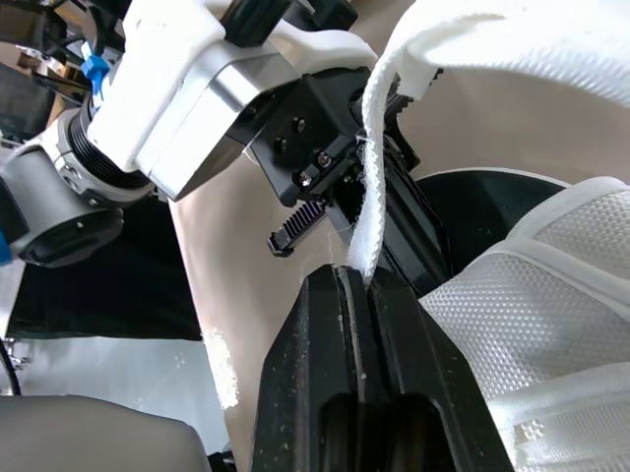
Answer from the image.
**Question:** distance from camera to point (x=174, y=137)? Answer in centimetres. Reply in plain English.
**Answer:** The distance between the lens and point (x=174, y=137) is 10.0 centimetres.

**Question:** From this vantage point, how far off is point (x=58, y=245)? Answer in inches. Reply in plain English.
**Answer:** Relative to the camera, point (x=58, y=245) sits at a depth of 9.1 inches.

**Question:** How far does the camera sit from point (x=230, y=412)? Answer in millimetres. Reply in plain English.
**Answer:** From the viewpoint of this photo, point (x=230, y=412) is 239 millimetres away.

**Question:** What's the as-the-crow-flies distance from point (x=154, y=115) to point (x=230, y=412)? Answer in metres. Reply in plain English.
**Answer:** A straight line from point (x=154, y=115) to point (x=230, y=412) would be 0.198 metres long.

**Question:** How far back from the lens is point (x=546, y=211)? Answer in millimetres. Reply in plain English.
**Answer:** Along the camera's viewing axis, point (x=546, y=211) is 108 millimetres out.

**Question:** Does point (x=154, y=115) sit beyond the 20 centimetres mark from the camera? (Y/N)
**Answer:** N.

